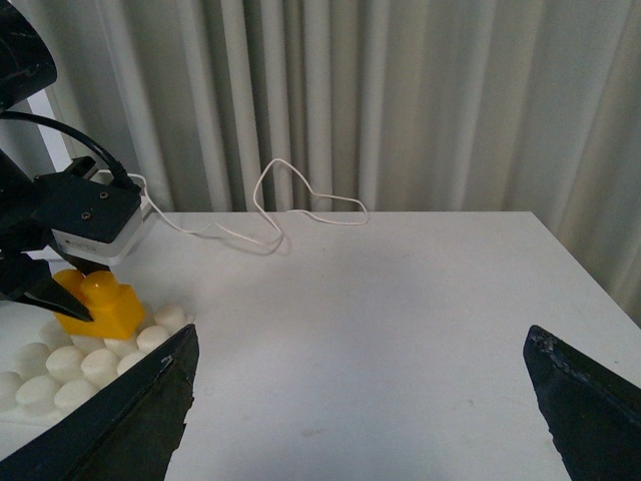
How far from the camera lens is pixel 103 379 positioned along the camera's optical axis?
12.37 inches

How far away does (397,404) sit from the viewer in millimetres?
314

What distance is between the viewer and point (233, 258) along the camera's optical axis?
0.497 meters

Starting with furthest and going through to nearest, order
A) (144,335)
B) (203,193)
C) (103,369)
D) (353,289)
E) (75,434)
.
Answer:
(203,193) → (353,289) → (144,335) → (103,369) → (75,434)

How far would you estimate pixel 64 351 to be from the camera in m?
0.331

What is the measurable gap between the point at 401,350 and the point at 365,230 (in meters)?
0.223

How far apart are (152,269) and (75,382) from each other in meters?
0.191

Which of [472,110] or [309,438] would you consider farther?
[472,110]

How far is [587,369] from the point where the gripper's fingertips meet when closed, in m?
0.051

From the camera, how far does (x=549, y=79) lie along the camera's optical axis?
542 millimetres

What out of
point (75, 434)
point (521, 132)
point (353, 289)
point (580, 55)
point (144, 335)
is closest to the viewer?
point (75, 434)

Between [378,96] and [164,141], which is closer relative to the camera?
[378,96]

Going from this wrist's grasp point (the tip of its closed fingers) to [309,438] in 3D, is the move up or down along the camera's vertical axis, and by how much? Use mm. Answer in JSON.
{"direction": "down", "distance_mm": 119}

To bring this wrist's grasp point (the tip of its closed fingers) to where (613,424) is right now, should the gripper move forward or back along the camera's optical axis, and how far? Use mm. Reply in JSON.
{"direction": "back", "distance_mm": 27}

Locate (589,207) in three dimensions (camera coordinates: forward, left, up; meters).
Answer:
(0.623, -0.423, 0.059)

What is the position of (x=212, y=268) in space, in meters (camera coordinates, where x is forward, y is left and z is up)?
(0.480, 0.130, -0.027)

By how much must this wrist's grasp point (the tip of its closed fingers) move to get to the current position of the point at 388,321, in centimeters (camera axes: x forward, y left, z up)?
(29.7, -5.9, -5.3)

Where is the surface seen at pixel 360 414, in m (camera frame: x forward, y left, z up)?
(0.307, -0.030, -0.131)

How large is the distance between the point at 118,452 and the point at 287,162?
54.6 centimetres

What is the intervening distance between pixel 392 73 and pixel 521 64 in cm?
17.3

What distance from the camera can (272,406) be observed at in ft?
1.031

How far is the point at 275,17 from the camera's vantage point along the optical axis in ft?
1.598

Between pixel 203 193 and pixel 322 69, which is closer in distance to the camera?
pixel 322 69

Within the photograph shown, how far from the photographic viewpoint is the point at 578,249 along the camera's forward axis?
663 millimetres

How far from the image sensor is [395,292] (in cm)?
43.6

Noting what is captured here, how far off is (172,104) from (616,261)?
0.726 metres

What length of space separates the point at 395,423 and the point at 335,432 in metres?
0.046
